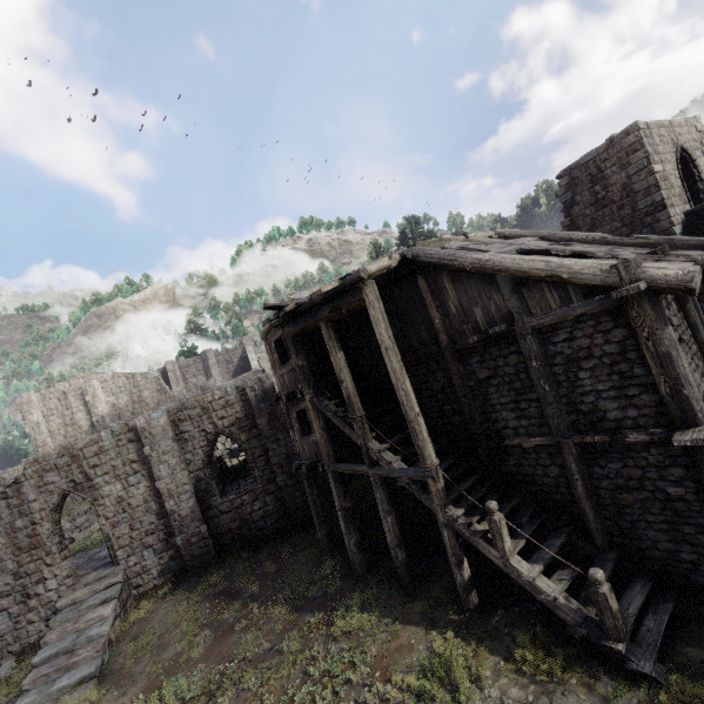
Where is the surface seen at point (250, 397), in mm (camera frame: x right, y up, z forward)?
(-4899, -2235, 18432)

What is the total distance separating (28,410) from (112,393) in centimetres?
646

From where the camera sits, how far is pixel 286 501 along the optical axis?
60.4 ft

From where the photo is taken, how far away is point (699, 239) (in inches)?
385

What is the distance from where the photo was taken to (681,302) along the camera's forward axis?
28.4 feet

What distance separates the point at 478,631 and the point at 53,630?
1622 cm

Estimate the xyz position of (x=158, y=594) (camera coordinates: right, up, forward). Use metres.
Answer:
(-8.33, -10.42, 16.42)

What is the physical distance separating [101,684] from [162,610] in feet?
9.05

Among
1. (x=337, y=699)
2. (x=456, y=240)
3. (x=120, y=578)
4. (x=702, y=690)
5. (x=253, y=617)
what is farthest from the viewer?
(x=120, y=578)

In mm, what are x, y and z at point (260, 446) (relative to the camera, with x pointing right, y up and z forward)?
(-4505, -4647, 18700)

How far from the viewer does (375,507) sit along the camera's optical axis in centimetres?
1629

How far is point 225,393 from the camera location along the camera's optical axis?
18553 millimetres

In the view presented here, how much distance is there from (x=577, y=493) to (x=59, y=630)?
18934mm

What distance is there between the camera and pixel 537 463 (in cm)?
965

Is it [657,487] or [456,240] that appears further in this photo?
[456,240]

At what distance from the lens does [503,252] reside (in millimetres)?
10399

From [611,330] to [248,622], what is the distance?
14495mm

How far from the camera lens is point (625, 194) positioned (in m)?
17.8

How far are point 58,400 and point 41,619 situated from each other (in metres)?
23.6

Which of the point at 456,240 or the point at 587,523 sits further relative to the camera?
the point at 456,240

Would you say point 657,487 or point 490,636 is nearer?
point 657,487

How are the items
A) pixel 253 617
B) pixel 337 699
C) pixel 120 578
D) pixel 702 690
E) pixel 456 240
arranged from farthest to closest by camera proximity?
pixel 120 578, pixel 253 617, pixel 456 240, pixel 337 699, pixel 702 690

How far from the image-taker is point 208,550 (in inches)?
689
